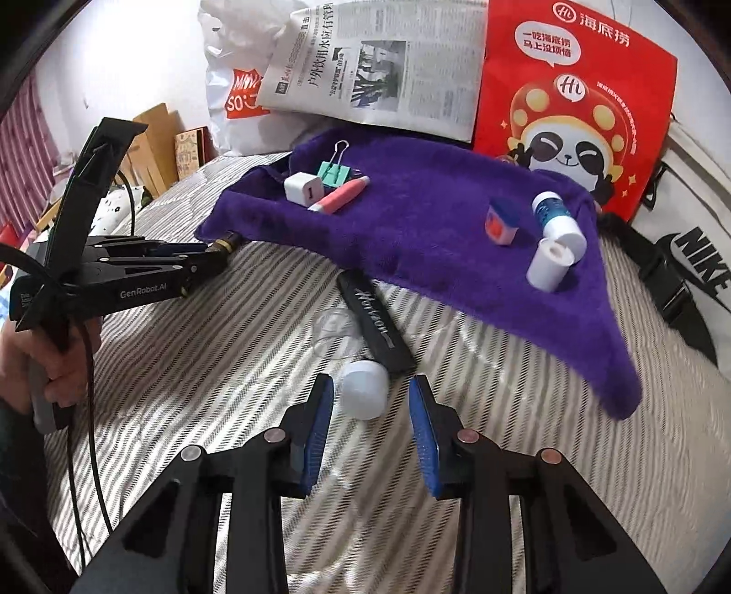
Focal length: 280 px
Is point (378, 272) less than 0.4 m from the camera? yes
Report the depth value at point (131, 319). (in metres) Roughly is fine. Just the number. 0.18
Order point (232, 335) and point (397, 86) by distance to the camera: which is closest? point (232, 335)
Tell me the distance from the viewpoint to point (293, 452). (in metres) Roughly is fine. Just the number. 0.07
